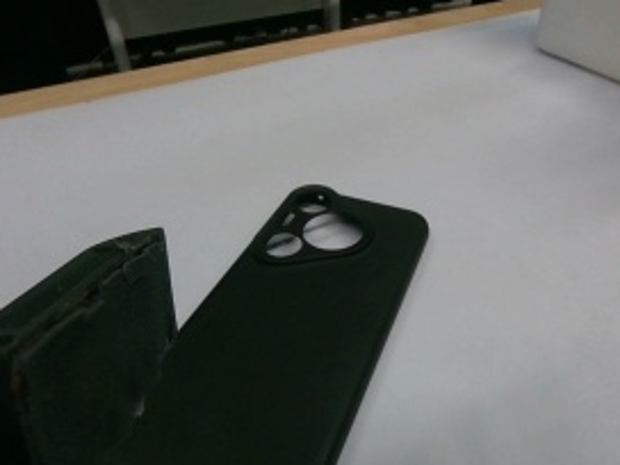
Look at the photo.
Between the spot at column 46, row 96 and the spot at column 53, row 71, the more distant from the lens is the spot at column 53, row 71.
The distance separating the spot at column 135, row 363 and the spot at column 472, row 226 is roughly 20.9 centimeters.
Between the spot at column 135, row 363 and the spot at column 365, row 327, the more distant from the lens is the spot at column 365, row 327.
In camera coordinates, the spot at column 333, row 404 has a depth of 17.1 centimeters.
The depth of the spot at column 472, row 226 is 25.4 centimeters.
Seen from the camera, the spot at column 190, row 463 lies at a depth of 15.8 centimeters.
